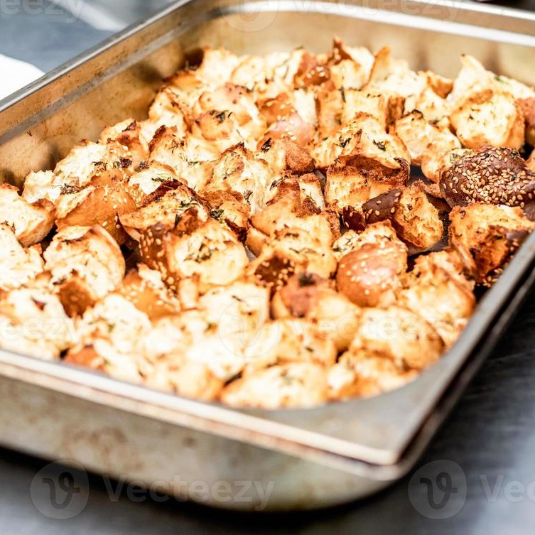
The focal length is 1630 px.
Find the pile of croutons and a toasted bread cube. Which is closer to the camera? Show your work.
Pile of croutons: pixel (267, 231), depth ≈ 86.9 cm
Toasted bread cube: pixel (279, 387), depth ≈ 72.4 cm
Compare the depths: 72.4 < 86.9
Closer: toasted bread cube
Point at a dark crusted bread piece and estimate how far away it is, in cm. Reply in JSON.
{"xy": [495, 181], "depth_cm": 90.2}
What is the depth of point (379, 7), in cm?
106.7
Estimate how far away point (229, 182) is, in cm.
90.6
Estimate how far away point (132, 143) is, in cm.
94.9
